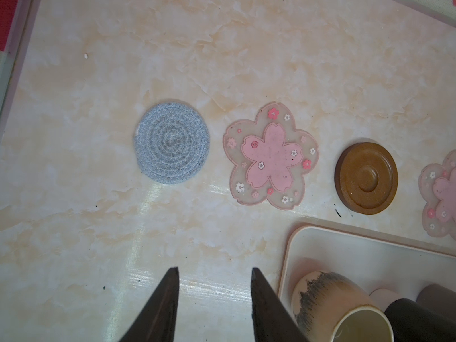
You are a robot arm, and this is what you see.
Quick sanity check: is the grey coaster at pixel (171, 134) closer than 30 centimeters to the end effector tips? Yes.
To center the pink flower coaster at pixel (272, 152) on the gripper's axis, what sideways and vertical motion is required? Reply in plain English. To center the pink flower coaster at pixel (272, 152) on the tool axis, the gripper moves 9.1 centimeters right and 2.5 centimeters down.
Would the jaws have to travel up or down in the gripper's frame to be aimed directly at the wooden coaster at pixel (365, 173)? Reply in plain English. In gripper coordinates, pointing straight at the wooden coaster at pixel (365, 173) requires the gripper to move down.
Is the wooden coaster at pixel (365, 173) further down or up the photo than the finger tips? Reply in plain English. The wooden coaster at pixel (365, 173) is further up in the photo.
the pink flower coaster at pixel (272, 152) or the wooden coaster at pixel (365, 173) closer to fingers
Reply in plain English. Of the pink flower coaster at pixel (272, 152) and the wooden coaster at pixel (365, 173), the manipulator's fingertips sit nearer to the pink flower coaster.
